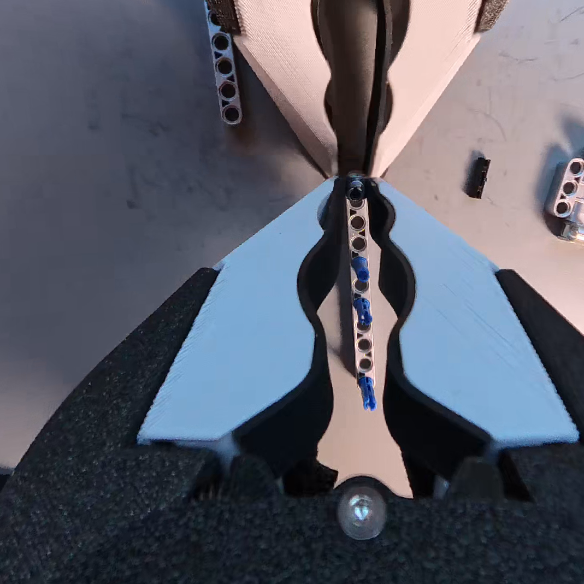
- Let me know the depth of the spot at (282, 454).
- 76 mm, roughly.
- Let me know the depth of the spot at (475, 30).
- 101 mm, roughly.
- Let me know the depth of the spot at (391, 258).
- 99 mm, roughly.
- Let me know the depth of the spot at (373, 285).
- 175 mm, roughly.
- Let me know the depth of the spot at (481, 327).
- 79 mm, roughly.
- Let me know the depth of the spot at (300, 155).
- 163 mm, roughly.
